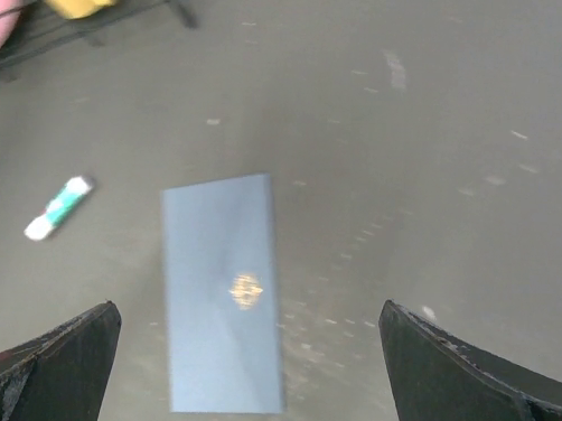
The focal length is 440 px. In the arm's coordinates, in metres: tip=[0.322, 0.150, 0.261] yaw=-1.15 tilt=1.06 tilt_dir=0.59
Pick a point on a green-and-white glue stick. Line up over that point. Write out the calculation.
Green-and-white glue stick: at (80, 186)
Going straight down, the gripper lands at: (333, 320)
Gap right in the picture ≈ -0.264 m
Gap up in the picture ≈ 0.140 m
Picture right, in the arm's axes = (cos(yaw), sin(yaw)) = (cos(-1.15), sin(-1.15)) = (0.408, -0.913)
Picture up, in the arm's axes = (-sin(yaw), cos(yaw)) = (0.913, 0.408)
Move = gap right · picture right + gap up · picture up = -0.264 · (0.408, -0.913) + 0.140 · (0.913, 0.408) = (0.020, 0.298) m
New position = tip + move = (0.322, 0.150) + (0.020, 0.298) = (0.342, 0.448) m
Length of the move = √(0.020² + 0.298²) = 0.299 m
Lined up already (within 0.02 m)? 0.299 ≥ 0.02, so no
